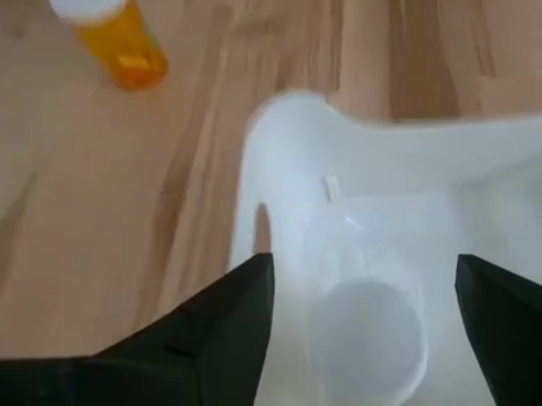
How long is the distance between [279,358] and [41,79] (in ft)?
0.938

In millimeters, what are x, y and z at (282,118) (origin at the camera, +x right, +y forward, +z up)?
(5, 169, 35)

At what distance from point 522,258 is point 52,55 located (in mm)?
370

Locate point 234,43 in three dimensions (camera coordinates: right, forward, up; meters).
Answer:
(-0.027, 0.315, 0.120)

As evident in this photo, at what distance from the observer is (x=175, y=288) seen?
0.227m

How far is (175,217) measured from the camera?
0.250 meters

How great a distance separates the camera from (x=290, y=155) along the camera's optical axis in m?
0.179

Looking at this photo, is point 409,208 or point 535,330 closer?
point 535,330

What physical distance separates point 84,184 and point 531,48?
0.304 meters

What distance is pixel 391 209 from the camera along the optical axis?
215 mm

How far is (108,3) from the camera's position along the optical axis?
25.8cm

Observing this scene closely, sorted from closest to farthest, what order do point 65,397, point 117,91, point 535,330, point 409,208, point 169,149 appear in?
point 65,397, point 535,330, point 409,208, point 169,149, point 117,91

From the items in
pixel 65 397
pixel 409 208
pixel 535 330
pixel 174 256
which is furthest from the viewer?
pixel 174 256

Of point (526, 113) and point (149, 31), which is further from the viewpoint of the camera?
point (149, 31)

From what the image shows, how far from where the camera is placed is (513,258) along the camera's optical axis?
0.615 feet

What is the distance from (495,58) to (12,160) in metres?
0.332

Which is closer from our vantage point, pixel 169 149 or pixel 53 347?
pixel 53 347

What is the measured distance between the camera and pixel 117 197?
0.877 ft

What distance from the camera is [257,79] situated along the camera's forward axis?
0.290m

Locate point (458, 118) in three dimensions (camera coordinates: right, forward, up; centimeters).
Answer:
(11.3, 23.3, 5.1)

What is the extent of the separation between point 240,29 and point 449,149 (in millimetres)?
201

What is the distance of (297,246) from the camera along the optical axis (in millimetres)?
214

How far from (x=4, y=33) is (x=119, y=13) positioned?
185 mm
